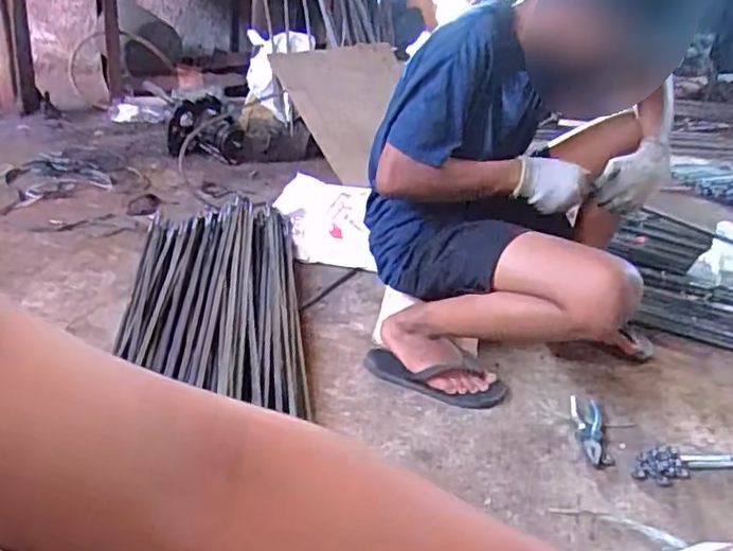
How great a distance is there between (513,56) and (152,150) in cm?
157.8

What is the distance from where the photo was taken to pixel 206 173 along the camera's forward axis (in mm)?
2311

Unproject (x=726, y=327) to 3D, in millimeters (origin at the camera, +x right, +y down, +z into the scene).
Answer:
(832, 121, 1505)

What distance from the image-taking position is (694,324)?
1514 mm

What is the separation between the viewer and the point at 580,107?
1259 millimetres

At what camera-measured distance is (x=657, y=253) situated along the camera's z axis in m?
1.89

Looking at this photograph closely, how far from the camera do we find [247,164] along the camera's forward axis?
2272mm

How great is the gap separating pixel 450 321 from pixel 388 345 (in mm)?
171

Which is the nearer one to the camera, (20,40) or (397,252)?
(397,252)

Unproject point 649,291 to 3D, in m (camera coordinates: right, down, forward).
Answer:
(0.694, 0.040, 1.595)

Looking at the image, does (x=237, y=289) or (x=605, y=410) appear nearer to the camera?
(x=605, y=410)

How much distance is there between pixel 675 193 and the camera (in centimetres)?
266.4

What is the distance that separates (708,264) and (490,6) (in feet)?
3.56

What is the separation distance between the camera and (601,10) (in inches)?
42.67

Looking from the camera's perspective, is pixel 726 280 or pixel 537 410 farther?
pixel 726 280

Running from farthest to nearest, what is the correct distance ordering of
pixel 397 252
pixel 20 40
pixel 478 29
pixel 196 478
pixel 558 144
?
1. pixel 20 40
2. pixel 558 144
3. pixel 397 252
4. pixel 478 29
5. pixel 196 478

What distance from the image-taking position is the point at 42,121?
2.39 meters

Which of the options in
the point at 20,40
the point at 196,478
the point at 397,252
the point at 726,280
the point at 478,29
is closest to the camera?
the point at 196,478

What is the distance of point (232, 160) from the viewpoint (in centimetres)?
229.3

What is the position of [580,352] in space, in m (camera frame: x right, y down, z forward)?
(0.461, 0.165, 1.398)

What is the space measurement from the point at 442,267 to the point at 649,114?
0.58 metres

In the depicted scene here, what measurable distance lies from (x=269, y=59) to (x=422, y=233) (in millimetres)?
1546

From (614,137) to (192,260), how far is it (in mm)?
1019
